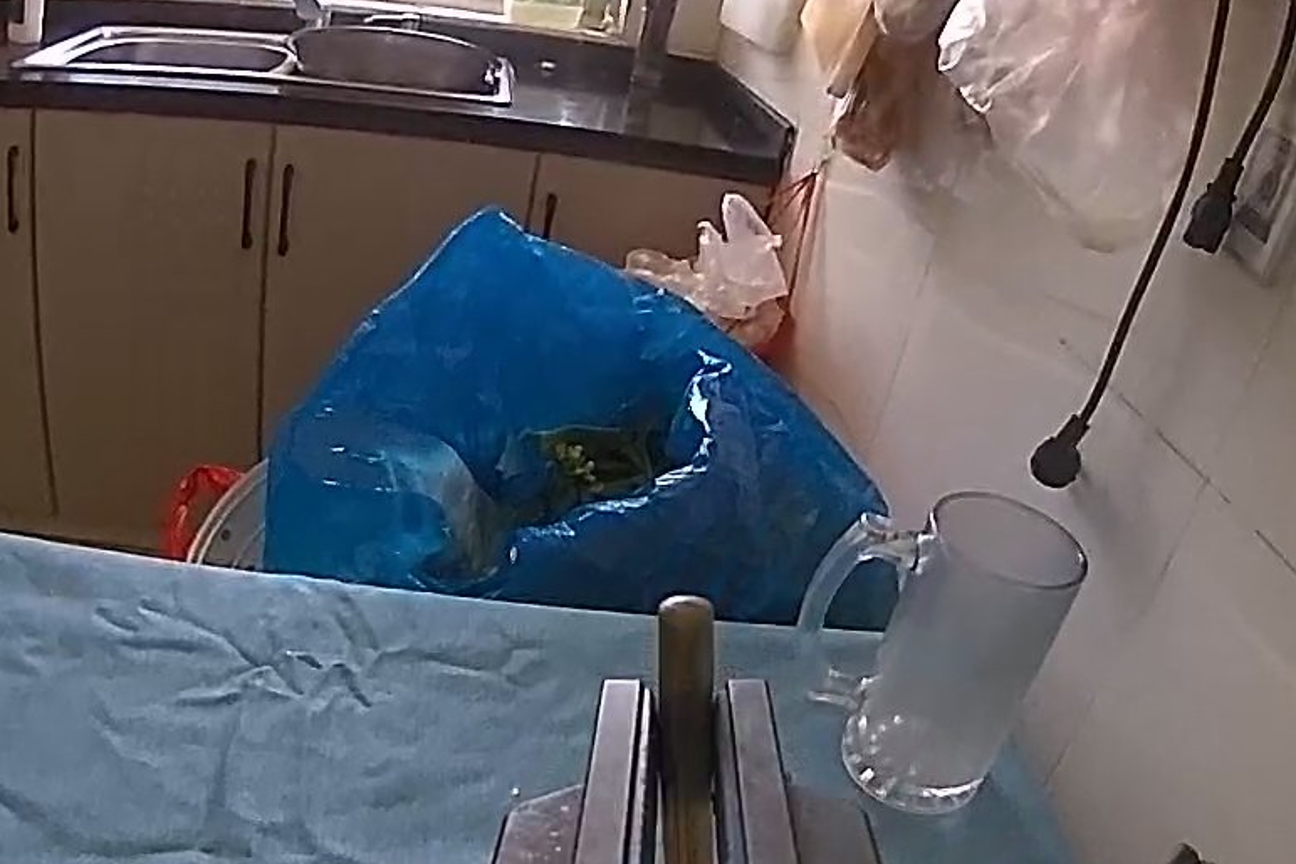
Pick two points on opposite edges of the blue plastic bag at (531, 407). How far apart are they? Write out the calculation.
Actual span ~ 41.1 cm
Opposite edges: (317, 383), (842, 444)
Span in pixels = sqrt((842 - 317)**2 + (444 - 383)**2) = 529 px
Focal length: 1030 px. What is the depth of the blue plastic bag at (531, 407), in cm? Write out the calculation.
Depth = focal length * actual span / span in pixels = 1030 * 41.1 / 529 = 80.0 cm
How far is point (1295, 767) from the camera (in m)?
0.472
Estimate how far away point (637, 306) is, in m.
0.808
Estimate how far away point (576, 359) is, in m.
0.811
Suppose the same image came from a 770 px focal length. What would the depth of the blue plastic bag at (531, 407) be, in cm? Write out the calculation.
Depth = focal length * actual span / span in pixels = 770 * 41.1 / 529 = 59.8 cm
